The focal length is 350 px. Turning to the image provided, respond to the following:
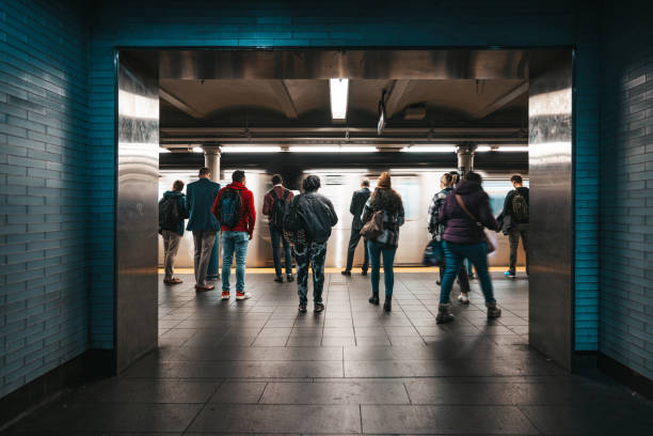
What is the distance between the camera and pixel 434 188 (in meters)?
7.52

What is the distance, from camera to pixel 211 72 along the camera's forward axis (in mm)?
3123

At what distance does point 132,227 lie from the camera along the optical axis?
2.79 m

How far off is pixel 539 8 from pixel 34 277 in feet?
13.2

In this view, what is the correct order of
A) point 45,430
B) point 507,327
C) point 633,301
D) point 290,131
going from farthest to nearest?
point 290,131
point 507,327
point 633,301
point 45,430

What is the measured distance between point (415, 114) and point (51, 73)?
5.95 m

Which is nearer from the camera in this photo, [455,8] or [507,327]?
[455,8]

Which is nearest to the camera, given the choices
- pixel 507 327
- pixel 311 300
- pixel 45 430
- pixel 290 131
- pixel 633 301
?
pixel 45 430

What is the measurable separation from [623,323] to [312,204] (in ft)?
9.55

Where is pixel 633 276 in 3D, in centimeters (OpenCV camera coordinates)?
(210, 40, 239)

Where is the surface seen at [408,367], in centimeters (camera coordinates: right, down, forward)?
(62, 113, 265)

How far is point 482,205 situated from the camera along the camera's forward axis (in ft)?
11.5

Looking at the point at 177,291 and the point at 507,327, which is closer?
the point at 507,327

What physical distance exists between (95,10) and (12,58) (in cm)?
96

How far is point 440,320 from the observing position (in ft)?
12.1

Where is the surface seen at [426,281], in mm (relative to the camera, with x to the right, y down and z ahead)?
(1710, 1088, 5984)

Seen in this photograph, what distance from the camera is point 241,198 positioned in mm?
4742

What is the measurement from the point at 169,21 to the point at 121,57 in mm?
461

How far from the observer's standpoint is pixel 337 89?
4.83 m

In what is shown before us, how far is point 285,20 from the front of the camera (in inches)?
109

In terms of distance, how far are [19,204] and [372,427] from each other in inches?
94.3

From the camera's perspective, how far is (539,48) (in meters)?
2.68

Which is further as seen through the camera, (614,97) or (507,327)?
(507,327)
